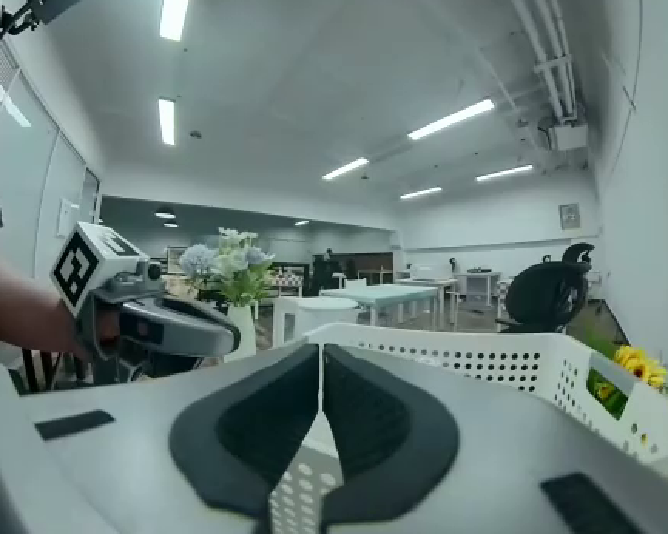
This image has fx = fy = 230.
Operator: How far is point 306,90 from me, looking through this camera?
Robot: approximately 2990 mm
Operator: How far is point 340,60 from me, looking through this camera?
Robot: approximately 2413 mm
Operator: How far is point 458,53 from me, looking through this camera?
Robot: approximately 2092 mm
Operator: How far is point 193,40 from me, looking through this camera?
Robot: approximately 1784 mm
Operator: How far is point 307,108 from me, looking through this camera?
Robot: approximately 3481 mm
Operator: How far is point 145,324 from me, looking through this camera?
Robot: approximately 166 mm
